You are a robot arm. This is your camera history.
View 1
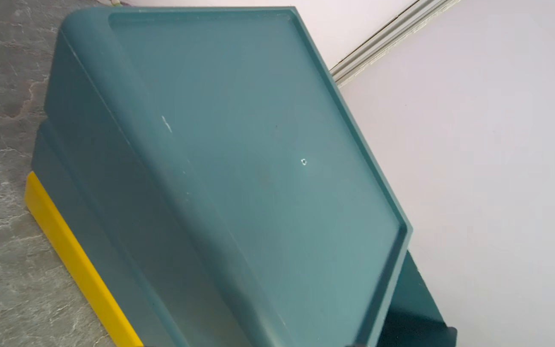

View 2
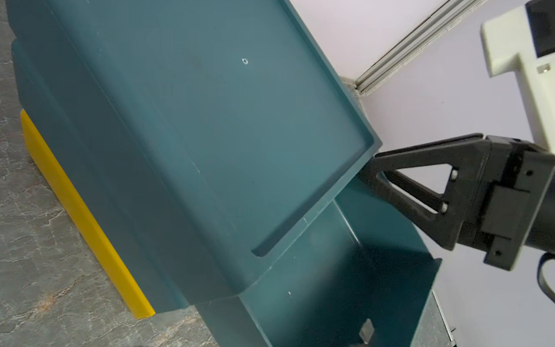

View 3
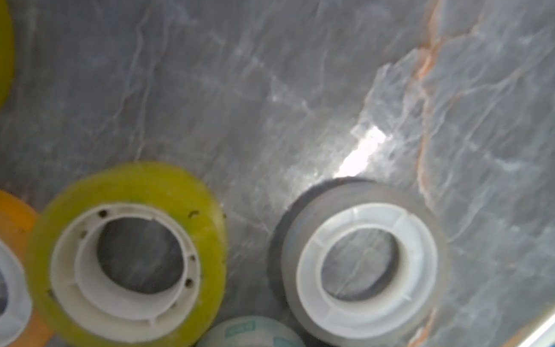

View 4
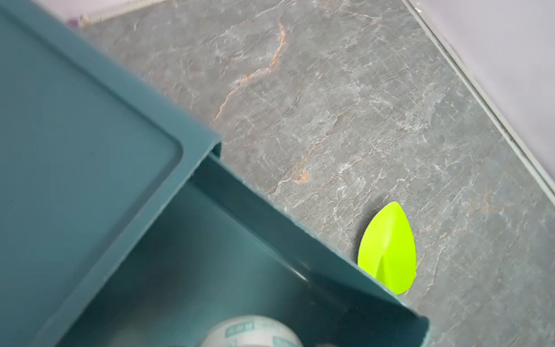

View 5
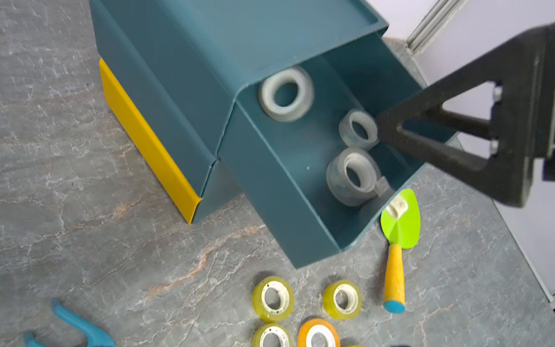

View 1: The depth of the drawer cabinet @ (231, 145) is 14 centimeters.
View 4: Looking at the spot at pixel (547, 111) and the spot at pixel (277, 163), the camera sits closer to the spot at pixel (277, 163).
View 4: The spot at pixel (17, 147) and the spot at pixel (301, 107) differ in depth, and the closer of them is the spot at pixel (17, 147).
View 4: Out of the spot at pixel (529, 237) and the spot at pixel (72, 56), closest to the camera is the spot at pixel (72, 56).
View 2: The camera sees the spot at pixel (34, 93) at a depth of 18 centimeters.
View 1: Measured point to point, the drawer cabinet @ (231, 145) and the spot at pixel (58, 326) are 24 centimeters apart.
